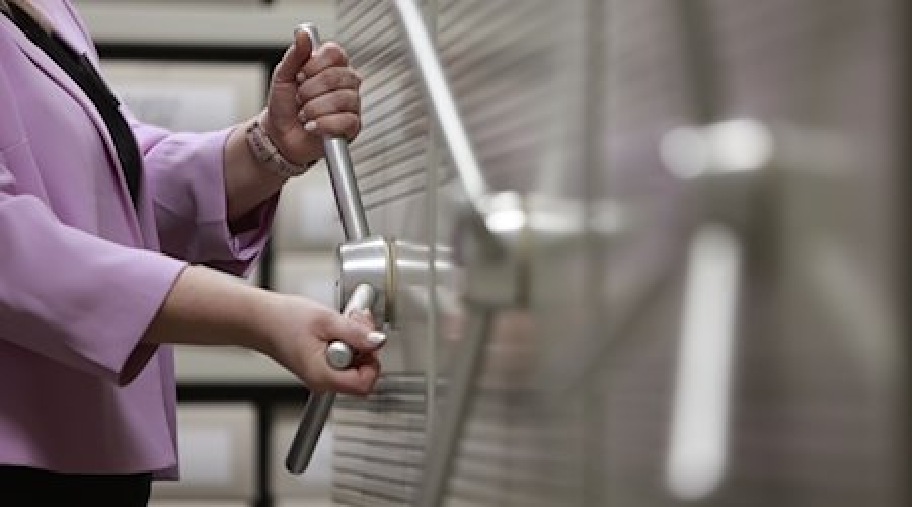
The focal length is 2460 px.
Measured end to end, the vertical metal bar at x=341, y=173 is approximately 0.26 m.
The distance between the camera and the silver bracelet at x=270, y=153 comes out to 3.35 m.
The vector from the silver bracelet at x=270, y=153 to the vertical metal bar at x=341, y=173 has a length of 0.43 m.
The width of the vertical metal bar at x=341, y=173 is 0.03 m.
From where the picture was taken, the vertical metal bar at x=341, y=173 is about 2.94 m away.
